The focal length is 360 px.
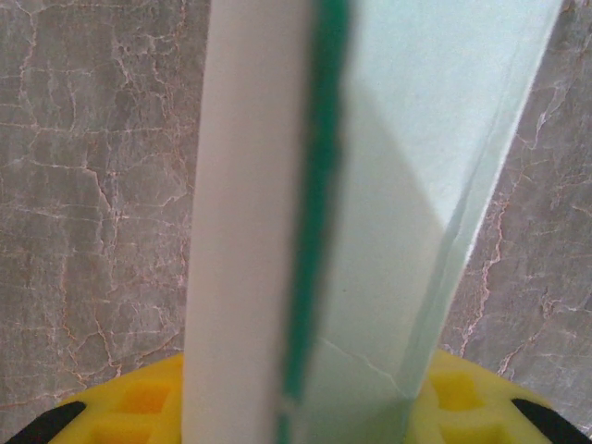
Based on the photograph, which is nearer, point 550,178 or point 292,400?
point 292,400

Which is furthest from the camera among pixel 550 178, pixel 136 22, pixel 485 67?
pixel 550 178

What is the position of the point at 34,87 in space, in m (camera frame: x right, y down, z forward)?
(-0.099, -0.052, 0.139)

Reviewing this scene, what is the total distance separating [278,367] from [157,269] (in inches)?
4.52

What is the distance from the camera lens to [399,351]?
64 mm

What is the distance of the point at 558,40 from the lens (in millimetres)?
140

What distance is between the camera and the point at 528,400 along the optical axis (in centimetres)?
6.6

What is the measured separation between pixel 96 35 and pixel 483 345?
8.56 inches

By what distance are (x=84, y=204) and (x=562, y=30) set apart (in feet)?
0.67

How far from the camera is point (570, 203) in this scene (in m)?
0.16

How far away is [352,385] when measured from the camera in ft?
0.21

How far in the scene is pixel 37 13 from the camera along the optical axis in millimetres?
132

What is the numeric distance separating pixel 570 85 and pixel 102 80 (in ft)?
0.61

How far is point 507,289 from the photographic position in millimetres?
171

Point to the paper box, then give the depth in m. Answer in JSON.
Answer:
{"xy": [389, 185], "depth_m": 0.054}

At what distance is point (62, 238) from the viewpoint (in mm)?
157

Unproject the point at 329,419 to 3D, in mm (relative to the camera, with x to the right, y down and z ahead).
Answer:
(7, 36, 66)

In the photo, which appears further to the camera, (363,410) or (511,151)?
(511,151)
